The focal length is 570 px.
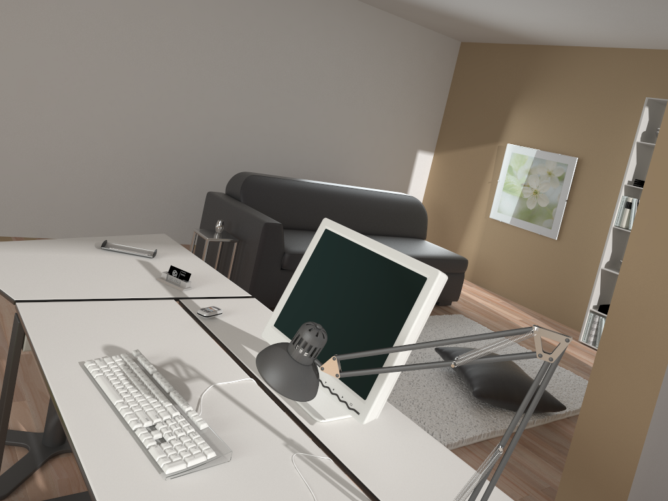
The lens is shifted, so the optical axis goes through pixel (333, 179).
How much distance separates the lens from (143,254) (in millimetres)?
2346

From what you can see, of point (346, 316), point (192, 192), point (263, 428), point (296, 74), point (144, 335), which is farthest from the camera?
point (296, 74)

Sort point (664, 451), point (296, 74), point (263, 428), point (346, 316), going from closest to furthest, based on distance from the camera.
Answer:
1. point (263, 428)
2. point (346, 316)
3. point (664, 451)
4. point (296, 74)

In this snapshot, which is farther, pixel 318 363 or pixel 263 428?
pixel 263 428

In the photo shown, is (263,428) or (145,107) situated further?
(145,107)

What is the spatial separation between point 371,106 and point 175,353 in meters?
4.87

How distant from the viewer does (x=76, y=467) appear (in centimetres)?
205

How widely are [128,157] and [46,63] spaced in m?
0.95

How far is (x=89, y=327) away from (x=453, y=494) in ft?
3.44

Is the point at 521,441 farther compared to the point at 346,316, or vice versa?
the point at 521,441

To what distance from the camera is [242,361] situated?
5.29 feet

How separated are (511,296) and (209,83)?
12.0 feet

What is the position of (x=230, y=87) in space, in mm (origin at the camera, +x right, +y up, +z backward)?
(-933, 834, -5179)

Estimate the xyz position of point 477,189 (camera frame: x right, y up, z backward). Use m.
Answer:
(1.60, -0.11, -6.37)

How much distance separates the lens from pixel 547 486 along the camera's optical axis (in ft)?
8.58

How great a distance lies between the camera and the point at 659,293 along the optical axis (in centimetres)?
213

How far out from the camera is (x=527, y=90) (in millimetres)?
6017

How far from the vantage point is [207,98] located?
200 inches

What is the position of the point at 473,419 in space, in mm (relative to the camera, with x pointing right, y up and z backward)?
(737, -1266, -3025)

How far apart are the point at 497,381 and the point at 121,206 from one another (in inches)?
129

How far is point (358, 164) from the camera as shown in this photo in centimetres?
627

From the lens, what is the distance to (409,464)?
1.29 meters

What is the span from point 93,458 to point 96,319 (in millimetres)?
647
